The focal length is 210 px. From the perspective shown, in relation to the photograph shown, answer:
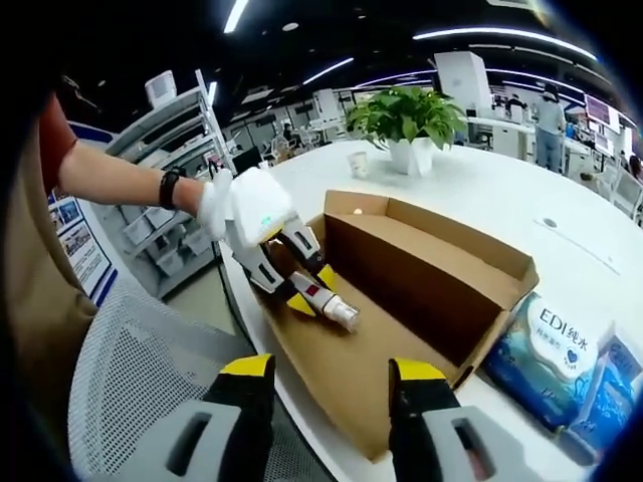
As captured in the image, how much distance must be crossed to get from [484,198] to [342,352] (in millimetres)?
495

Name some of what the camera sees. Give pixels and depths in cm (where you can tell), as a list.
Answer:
- potted plant (407,121): 44.1 cm
- bottle (327,299): 26.0 cm
- shoe box (422,271): 20.5 cm
- white worktop (502,191): 42.7 cm
- blue tissue pack (548,351)
- grey mesh chair (131,372)

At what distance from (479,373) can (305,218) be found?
1.646 feet

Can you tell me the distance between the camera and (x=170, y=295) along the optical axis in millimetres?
1895

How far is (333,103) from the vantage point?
16.901ft

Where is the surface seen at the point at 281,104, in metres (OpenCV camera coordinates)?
(-1.461, -4.585, 4.941)

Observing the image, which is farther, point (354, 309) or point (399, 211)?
point (399, 211)

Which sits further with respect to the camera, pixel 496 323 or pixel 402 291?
pixel 402 291

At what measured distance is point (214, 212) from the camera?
147 mm

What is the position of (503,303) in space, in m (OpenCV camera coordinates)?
(0.145, 0.037, 0.132)

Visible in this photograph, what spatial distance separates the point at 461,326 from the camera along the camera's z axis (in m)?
0.176

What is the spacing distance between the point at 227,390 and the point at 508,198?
25.24 inches

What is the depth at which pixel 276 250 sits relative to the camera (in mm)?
308

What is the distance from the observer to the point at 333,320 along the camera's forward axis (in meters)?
0.275

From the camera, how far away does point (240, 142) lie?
5.001 metres

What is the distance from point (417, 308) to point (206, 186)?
0.826ft

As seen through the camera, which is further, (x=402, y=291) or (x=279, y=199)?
(x=402, y=291)

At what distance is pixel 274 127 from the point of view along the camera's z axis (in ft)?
17.160
